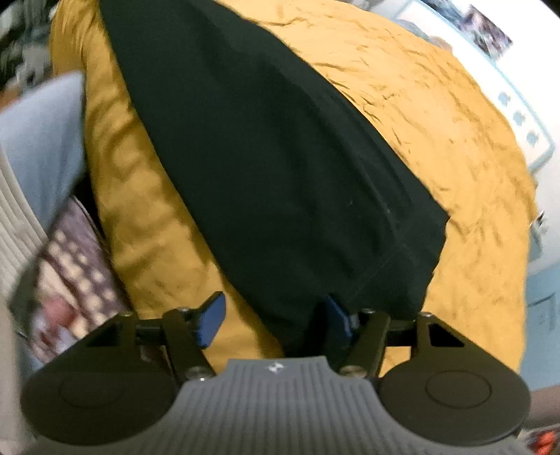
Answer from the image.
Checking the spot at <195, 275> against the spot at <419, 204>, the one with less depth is the spot at <195, 275>.
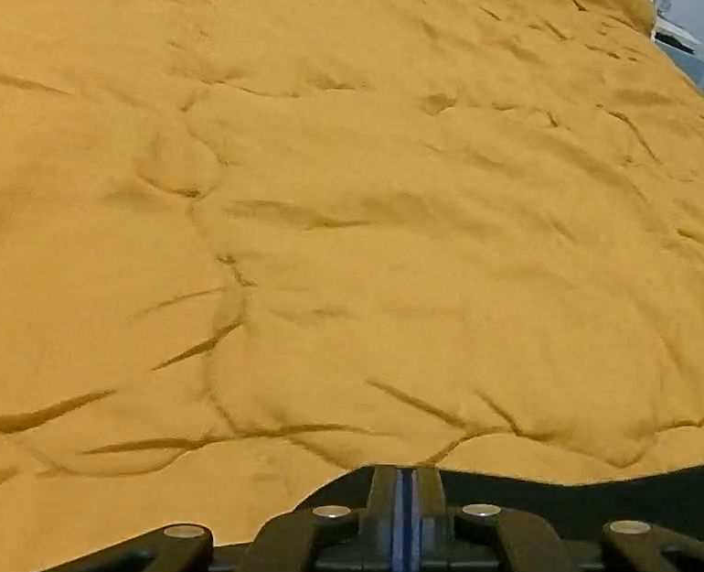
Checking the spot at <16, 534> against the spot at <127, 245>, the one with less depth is the spot at <16, 534>.
